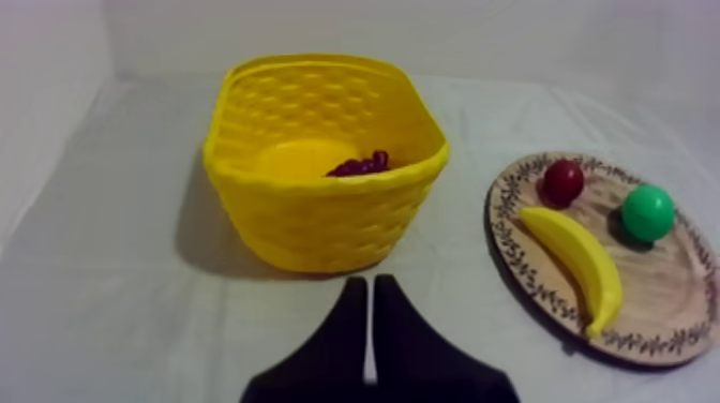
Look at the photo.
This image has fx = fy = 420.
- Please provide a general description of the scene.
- A yellow basket holding a dark purplish-red item stands on a pale surface in front of white walls. To its right is a round plate with a decorated rim, bearing a banana, a dark red round item and a green round item. Two black gripper fingers are visible at the bottom of the view.
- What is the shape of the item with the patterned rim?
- It is round and flat.
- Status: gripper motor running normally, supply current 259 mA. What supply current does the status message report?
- The reported supply current is 259 mA.
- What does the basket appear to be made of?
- The basket appears to be made of plastic.
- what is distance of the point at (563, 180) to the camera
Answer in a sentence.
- The depth is 426 mm.
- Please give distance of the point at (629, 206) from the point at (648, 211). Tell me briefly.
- ~28 mm
